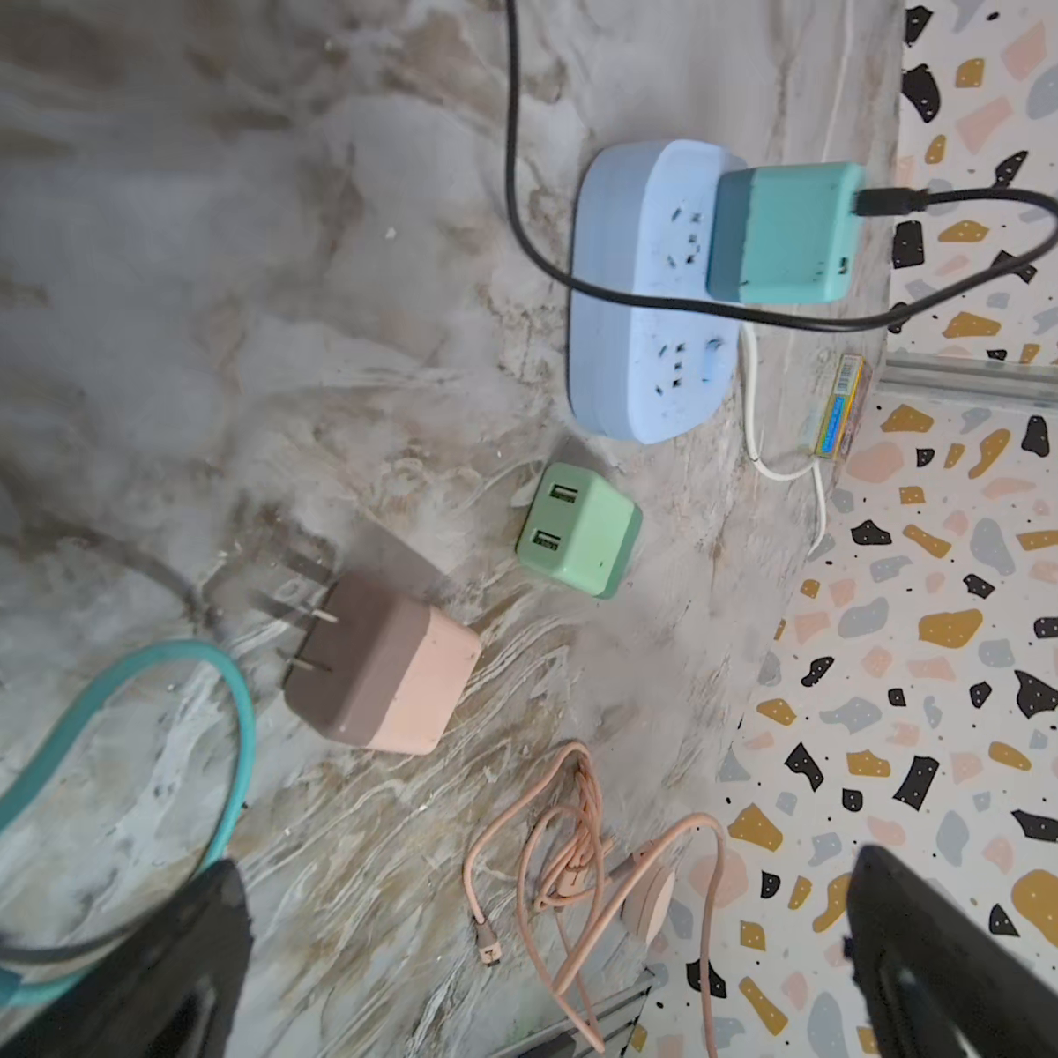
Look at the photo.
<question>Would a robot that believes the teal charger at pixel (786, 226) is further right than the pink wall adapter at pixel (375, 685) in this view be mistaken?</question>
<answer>No</answer>
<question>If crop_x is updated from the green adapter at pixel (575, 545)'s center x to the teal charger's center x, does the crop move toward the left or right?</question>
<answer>Right</answer>
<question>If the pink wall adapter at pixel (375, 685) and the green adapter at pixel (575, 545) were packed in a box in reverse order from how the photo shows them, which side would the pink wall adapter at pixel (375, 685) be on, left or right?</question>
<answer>Right</answer>
